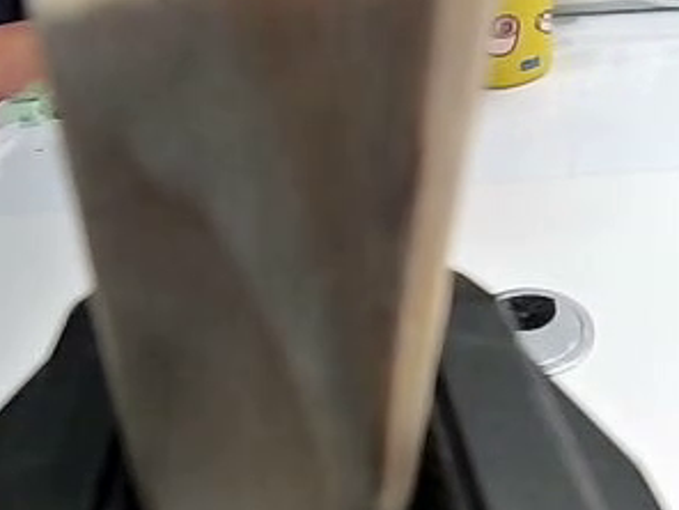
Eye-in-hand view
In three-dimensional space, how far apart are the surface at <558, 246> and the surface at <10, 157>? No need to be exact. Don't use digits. fifty-four centimetres
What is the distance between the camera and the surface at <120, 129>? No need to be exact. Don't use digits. five centimetres
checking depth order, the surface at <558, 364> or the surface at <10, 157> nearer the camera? the surface at <558, 364>
